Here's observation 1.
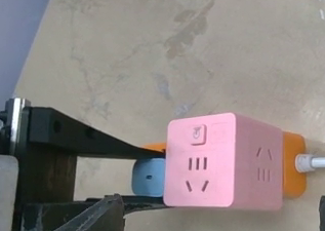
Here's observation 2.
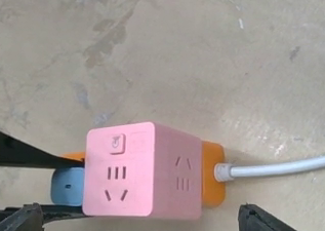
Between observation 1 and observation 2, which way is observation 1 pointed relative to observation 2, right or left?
left
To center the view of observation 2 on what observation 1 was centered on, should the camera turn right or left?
left
